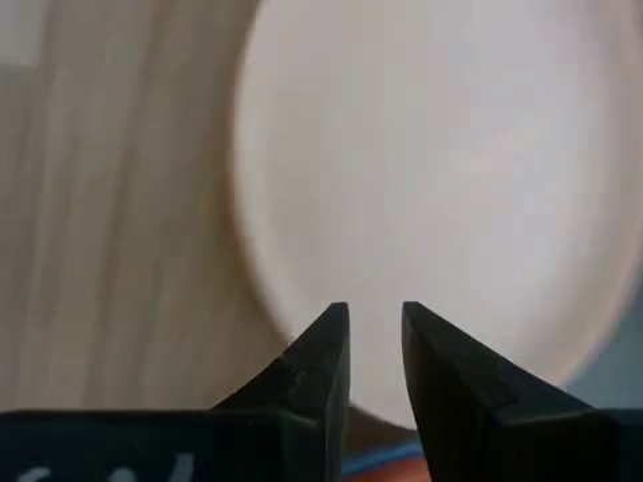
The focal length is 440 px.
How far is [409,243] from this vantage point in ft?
0.681

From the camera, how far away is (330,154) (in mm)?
187

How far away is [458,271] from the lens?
0.222 meters

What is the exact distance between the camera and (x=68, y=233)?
15.4cm

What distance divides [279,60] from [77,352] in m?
0.134

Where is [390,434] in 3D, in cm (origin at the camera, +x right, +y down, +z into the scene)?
(3.6, 10.0, 22.1)

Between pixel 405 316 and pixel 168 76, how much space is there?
0.124 meters

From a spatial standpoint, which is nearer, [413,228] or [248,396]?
[248,396]

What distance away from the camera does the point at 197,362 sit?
17.6 cm

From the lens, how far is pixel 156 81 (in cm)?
16.0

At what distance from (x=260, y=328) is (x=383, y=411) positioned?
73 mm

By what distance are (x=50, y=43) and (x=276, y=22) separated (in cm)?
7.9

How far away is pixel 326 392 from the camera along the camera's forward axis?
65 mm

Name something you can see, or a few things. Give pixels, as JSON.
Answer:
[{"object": "peach plate", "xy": [449, 189]}]

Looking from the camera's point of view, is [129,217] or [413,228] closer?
[129,217]

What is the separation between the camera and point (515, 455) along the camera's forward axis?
5.3cm

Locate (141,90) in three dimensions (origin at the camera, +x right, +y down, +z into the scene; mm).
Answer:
(-64, -54, 158)

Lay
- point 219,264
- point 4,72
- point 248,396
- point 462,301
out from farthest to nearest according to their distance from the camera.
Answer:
point 462,301
point 219,264
point 4,72
point 248,396
